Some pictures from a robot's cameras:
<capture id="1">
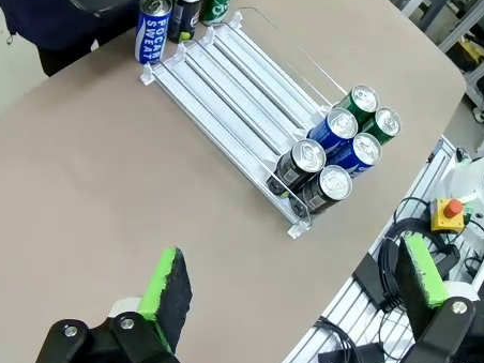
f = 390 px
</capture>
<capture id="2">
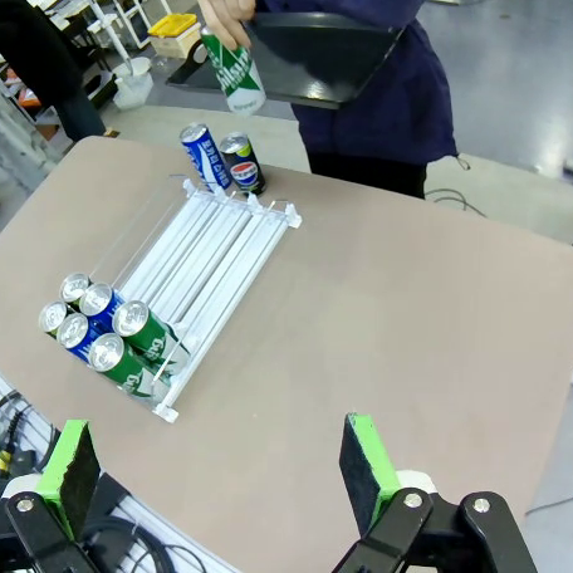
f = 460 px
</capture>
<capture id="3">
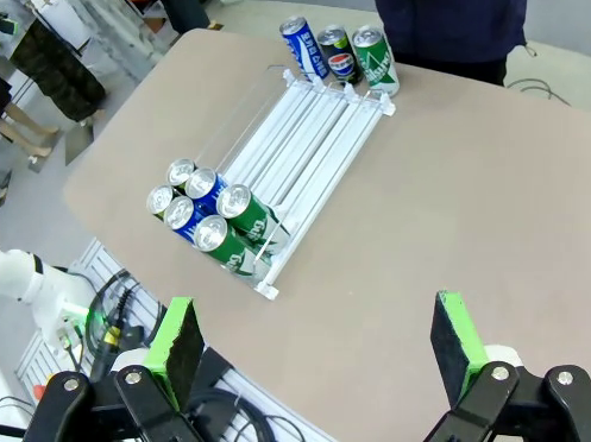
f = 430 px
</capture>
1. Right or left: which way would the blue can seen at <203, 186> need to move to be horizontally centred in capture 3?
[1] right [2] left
[1]
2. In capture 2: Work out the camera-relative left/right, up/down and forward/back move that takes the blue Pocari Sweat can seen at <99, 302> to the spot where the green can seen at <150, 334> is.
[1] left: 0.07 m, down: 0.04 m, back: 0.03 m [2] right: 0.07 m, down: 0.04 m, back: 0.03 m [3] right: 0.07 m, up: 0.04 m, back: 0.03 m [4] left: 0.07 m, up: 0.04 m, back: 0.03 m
[2]
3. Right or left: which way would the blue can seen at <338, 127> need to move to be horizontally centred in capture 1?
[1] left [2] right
[1]
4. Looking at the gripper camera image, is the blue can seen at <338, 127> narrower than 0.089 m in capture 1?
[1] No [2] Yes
[2]
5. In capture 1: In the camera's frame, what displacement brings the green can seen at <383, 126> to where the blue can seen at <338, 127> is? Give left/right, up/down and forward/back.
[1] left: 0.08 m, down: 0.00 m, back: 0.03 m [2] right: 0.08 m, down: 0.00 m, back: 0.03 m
[1]
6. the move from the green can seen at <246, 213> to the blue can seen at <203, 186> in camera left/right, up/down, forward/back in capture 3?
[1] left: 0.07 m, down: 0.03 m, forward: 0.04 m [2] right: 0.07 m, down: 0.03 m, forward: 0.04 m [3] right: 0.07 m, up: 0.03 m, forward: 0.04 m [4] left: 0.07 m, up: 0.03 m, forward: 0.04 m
[4]
